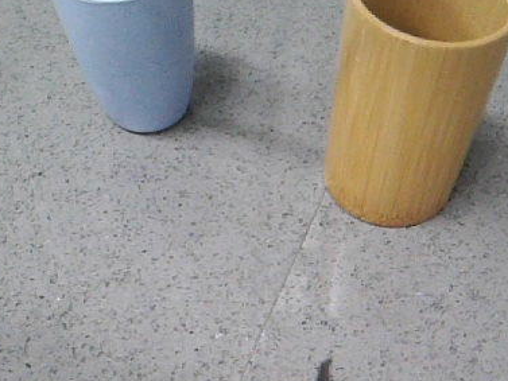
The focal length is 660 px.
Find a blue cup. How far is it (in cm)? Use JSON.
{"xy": [134, 41], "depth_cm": 35.4}
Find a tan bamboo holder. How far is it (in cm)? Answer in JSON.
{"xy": [430, 26], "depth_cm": 36.0}
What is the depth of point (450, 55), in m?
0.29
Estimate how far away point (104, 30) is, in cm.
34.6
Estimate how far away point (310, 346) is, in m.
0.35
